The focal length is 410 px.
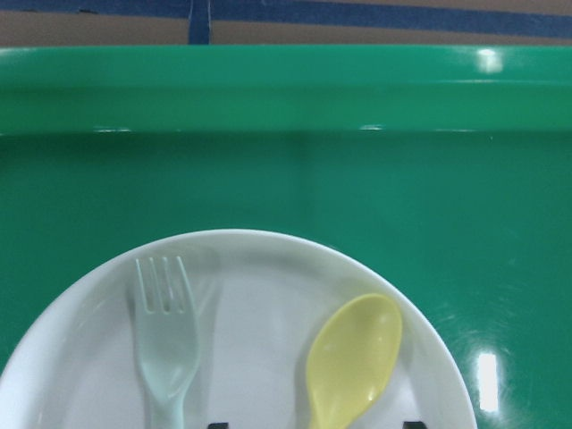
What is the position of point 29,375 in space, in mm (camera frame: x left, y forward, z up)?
(99, 160, -62)

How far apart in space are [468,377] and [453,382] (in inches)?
1.08

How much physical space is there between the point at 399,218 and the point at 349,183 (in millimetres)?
27

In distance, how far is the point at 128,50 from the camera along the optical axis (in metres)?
0.141

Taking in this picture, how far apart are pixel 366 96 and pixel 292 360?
0.359ft

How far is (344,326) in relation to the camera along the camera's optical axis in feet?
0.555

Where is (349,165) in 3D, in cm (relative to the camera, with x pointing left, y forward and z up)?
(-2.7, 17.8, 2.2)

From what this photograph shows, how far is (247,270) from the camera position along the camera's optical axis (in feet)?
0.558

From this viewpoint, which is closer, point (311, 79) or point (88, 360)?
point (311, 79)

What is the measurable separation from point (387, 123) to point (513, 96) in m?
0.047

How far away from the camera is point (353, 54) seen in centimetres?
14.4

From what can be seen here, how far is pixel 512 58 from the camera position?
0.146 metres

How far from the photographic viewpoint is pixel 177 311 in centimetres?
16.7

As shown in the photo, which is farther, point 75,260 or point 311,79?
point 75,260

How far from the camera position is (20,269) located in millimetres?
176

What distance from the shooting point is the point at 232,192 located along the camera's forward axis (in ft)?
0.582

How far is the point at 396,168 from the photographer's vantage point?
178 millimetres

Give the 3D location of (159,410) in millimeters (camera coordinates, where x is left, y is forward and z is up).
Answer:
(50, 165, -77)

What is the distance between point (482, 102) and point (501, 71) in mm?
14

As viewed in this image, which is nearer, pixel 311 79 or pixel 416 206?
pixel 311 79

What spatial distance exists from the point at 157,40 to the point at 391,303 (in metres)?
0.147
